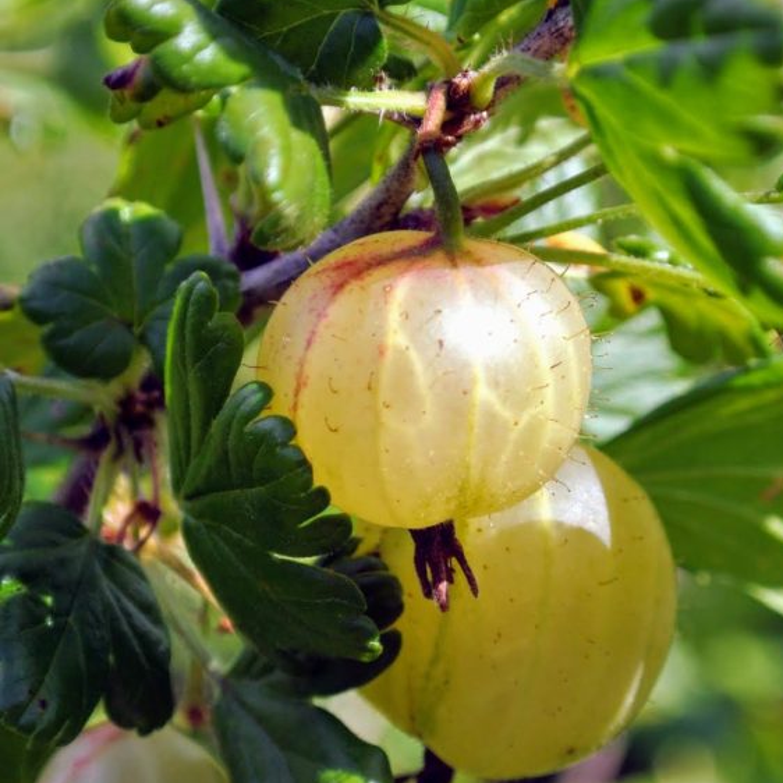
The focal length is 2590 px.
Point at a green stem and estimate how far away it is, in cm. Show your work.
Pixel: (630, 269)
Edges: (527, 247), (737, 304)
Apparent size = √((737 - 527)² + (304 - 247)²) = 218 px
Physical size ≈ 1.4 cm
Distance from the camera = focal length · physical size / apparent size = 2590 · 1.4 / 218 = 16.6 cm
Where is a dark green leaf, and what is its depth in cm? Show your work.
Pixel: (252, 498)
Edges: (176, 300), (319, 654)
Apparent size = √((319 - 176)² + (654 - 300)²) = 382 px
Physical size ≈ 2.3 cm
Distance from the camera = focal length · physical size / apparent size = 2590 · 2.3 / 382 = 15.6 cm
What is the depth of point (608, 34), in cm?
13.7
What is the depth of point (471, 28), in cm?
16.6
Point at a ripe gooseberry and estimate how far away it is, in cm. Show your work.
Pixel: (429, 375)
Edges: (258, 361), (587, 388)
Apparent size = √((587 - 258)² + (388 - 361)²) = 330 px
Physical size ≈ 1.9 cm
Distance from the camera = focal length · physical size / apparent size = 2590 · 1.9 / 330 = 14.9 cm
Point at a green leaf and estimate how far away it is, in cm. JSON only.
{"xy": [690, 64], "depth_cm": 13.1}
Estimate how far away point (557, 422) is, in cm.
14.9
